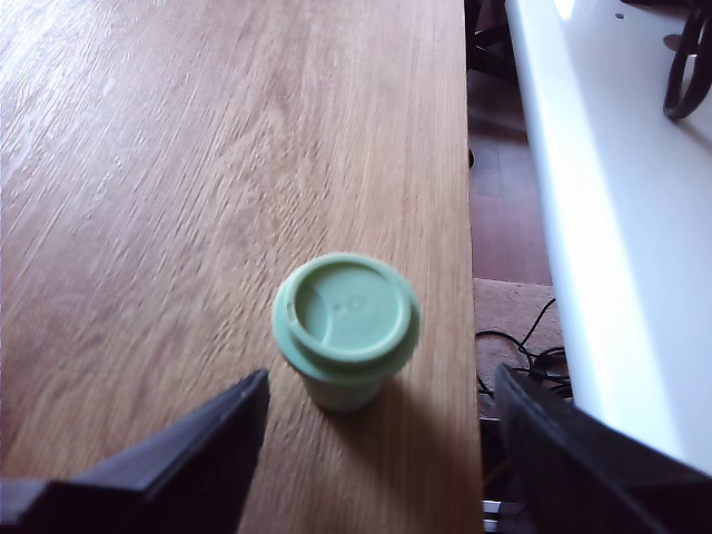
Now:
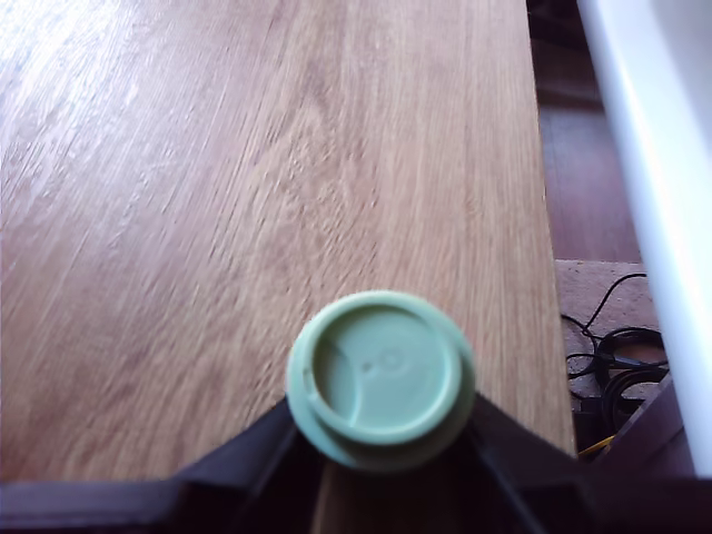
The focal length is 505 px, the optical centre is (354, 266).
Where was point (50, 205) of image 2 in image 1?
[28, 179]
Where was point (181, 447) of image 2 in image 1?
[145, 387]
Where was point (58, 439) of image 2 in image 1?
[31, 378]
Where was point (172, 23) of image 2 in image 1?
[149, 27]
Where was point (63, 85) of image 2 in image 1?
[43, 73]
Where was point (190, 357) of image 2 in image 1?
[156, 314]
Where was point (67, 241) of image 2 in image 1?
[43, 211]
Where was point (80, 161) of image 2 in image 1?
[58, 142]
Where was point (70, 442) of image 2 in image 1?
[43, 381]
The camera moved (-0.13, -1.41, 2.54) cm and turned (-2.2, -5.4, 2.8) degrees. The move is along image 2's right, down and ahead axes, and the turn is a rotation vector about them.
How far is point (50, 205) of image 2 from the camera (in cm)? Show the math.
Same point in image 1: (28, 179)
Lens distortion: small
Without the rotation = (28, 179) rotated by (2.2, 5.4, -2.8) degrees = (86, 178)
Disparity in x = 86 - 50 = 36 px
Pixels from centre = 86 - 354 = -268 px
Depth = (focal length * move right - pixels from centre * move ahead) / disparity = (505 * (-0.13) - (-268) * 2.54) / 36 = (-65.65 - (-680.72)) / 36 = 615.07 / 36 = 17.1 cm
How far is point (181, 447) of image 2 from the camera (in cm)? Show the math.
Same point in image 1: (145, 387)
Lens distortion: small
Without the rotation = (145, 387) rotated by (2.2, 5.4, -2.8) degrees = (206, 372)
Disparity in y = 372 - 447 = -75 px
Pixels from centre = 372 - 266 = 106 px
Depth = (focal length * move down - pixels from centre * move ahead) / disparity = (505 * (-1.41) - 106 * 2.54) / (-75) = (-712.05 - 269.24) / (-75) = -981.29 / (-75) = 13.1 cm
